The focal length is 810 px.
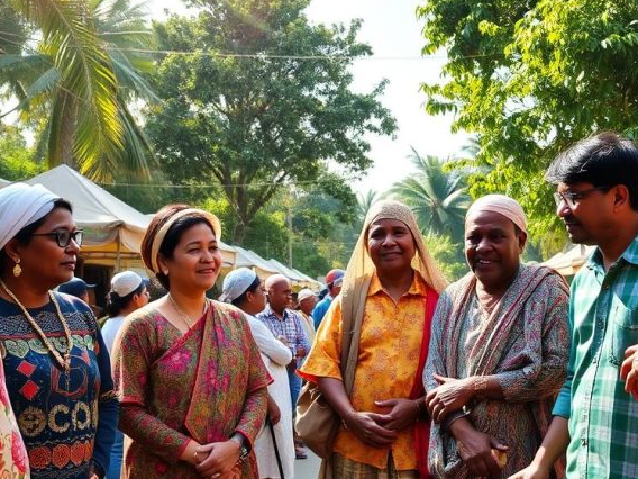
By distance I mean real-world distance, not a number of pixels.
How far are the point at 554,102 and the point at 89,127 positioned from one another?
685 centimetres

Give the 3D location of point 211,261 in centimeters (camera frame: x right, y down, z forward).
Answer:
(-45, 9, 350)

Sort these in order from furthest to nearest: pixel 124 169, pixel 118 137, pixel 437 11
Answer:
pixel 124 169 > pixel 437 11 > pixel 118 137

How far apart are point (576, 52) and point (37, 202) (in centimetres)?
1003

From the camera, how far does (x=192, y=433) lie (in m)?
3.29

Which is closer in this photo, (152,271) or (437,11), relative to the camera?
(152,271)

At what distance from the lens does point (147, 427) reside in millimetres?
3240

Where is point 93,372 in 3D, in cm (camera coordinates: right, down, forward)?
(-80, 48, 298)

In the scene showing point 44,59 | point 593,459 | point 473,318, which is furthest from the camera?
point 44,59

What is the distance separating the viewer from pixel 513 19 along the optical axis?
13951 millimetres

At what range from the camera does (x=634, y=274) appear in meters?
2.60

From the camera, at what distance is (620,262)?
264cm

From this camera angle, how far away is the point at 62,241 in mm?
3028

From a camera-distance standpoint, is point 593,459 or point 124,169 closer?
point 593,459

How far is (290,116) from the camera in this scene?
83.5 ft

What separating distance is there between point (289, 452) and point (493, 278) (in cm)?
341

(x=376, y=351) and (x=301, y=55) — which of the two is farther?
(x=301, y=55)

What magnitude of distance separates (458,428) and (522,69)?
1035cm

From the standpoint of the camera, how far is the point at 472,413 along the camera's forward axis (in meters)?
3.17

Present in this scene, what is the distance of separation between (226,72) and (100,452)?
906 inches

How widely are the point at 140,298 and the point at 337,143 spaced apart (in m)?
19.1

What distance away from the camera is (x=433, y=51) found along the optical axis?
14679 millimetres

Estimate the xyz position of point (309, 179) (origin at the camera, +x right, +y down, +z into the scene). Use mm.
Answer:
(-285, -1912, 26013)
